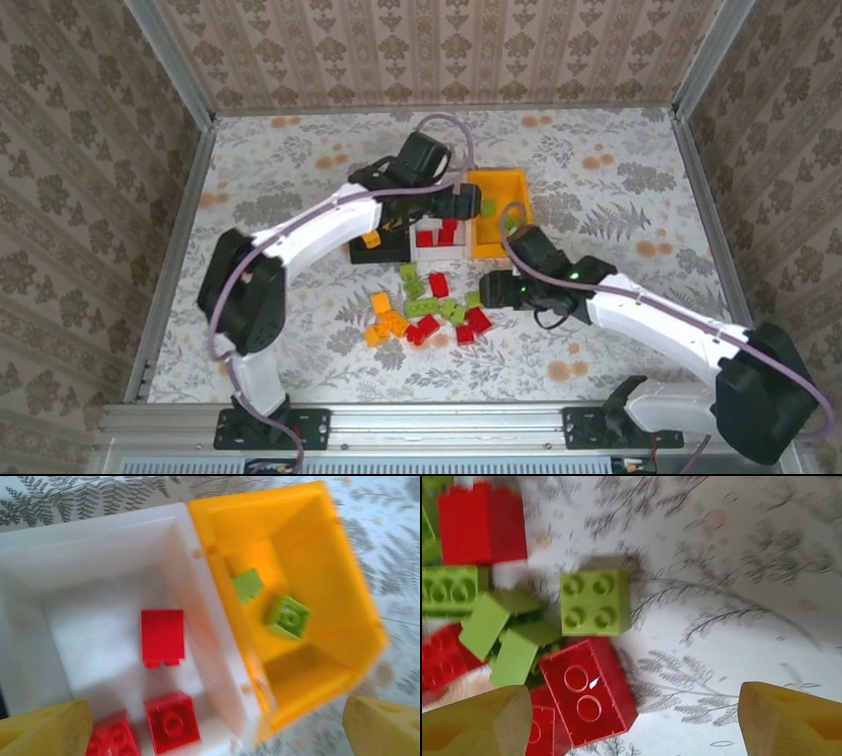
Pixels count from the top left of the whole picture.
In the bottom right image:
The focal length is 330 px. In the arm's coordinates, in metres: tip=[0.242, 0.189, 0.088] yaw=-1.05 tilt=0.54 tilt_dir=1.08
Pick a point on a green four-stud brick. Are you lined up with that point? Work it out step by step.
Green four-stud brick: pixel (595, 601)
Going straight down, the gripper lands at: (680, 645)
Error right in the image ≈ -0.037 m
Error up in the image ≈ 0.024 m
Image right, in the arm's axes = (cos(yaw), sin(yaw)) = (cos(-1.05), sin(-1.05)) = (0.498, -0.867)
Image up, in the arm's axes = (-sin(yaw), cos(yaw)) = (0.867, 0.498)
Move = error right · image right + error up · image up = -0.037 · (0.498, -0.867) + 0.024 · (0.867, 0.498) = (0.002, 0.044) m
Goal = tip + move = (0.242, 0.189) + (0.002, 0.044) = (0.244, 0.233) m
Length of the move = √(0.002² + 0.044²) = 0.044 m
Lined up (within 0.02 m)? 0.044 ≥ 0.02, so no
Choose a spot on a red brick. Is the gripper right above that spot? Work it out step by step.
Red brick: pixel (587, 696)
Going straight down, the gripper lands at: (680, 645)
Error right in the image ≈ -0.043 m
Error up in the image ≈ -0.023 m
Image right, in the arm's axes = (cos(yaw), sin(yaw)) = (cos(-1.05), sin(-1.05)) = (0.498, -0.867)
Image up, in the arm's axes = (-sin(yaw), cos(yaw)) = (0.867, 0.498)
Move = error right · image right + error up · image up = -0.043 · (0.498, -0.867) + (-0.023) · (0.867, 0.498) = (-0.041, 0.026) m
Goal = tip + move = (0.242, 0.189) + (-0.041, 0.026) = (0.201, 0.215) m
Length of the move = √((-0.041)² + 0.026²) = 0.049 m
Lined up (within 0.02 m)? 0.049 ≥ 0.02, so no
